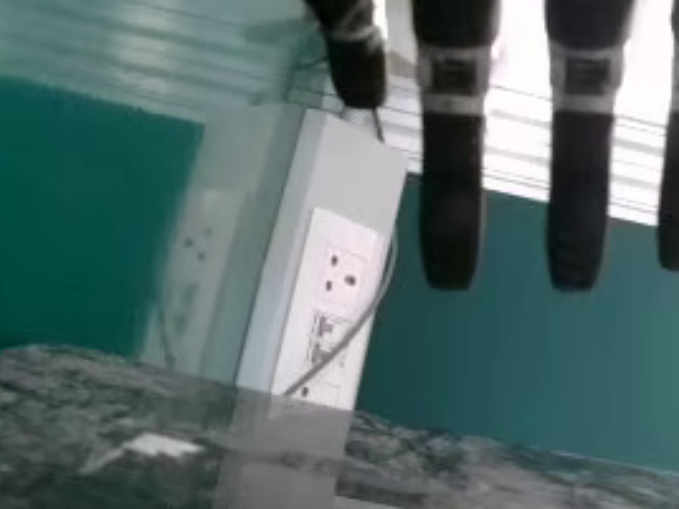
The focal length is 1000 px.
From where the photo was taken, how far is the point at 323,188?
2.669ft

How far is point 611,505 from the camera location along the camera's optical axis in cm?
24.5

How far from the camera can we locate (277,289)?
2.562ft

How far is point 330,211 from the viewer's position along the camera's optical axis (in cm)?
81.8

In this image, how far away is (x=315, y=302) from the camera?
0.81 meters

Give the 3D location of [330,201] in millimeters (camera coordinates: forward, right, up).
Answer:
(818, -7, 44)

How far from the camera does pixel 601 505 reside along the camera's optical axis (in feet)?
0.80

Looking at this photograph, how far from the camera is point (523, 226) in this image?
35.04 inches

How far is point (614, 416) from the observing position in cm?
87.3

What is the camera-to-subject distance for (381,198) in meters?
0.86
